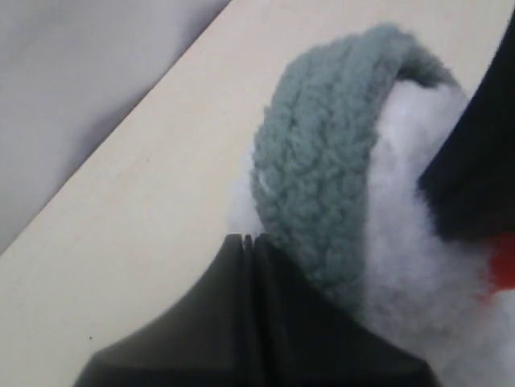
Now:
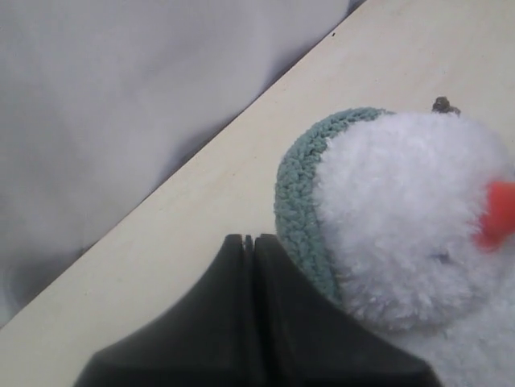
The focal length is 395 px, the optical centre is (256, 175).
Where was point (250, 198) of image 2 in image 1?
[169, 181]
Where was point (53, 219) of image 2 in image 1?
out of view
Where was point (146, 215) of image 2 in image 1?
[51, 219]
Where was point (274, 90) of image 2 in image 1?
[190, 55]
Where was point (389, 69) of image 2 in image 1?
[313, 14]
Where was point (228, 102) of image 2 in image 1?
[135, 76]
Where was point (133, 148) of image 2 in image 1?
[17, 144]
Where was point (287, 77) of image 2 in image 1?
[203, 39]
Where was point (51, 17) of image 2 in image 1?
out of view
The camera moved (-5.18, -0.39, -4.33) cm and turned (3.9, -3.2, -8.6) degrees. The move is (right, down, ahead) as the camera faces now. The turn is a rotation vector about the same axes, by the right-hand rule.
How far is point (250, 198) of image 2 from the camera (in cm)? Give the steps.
Same point in image 1: (169, 181)
Lens distortion: small
Corrected for the turn = (169, 181) rotated by (-3.9, 3.2, 8.6) degrees = (190, 196)
Disparity in x = 190 - 250 = -60 px
Pixels from centre = 190 - 256 = -66 px
Depth = (focal length * move right - pixels from centre * move ahead) / disparity = (395 * (-5.18) - (-66) * (-4.33)) / (-60) = (-2046.1 - 285.78) / (-60) = -2331.88 / (-60) = 38.9 cm
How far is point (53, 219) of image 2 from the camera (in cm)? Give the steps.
Same point in image 1: out of view, so can't triangulate
Depth ~ 33.5 cm
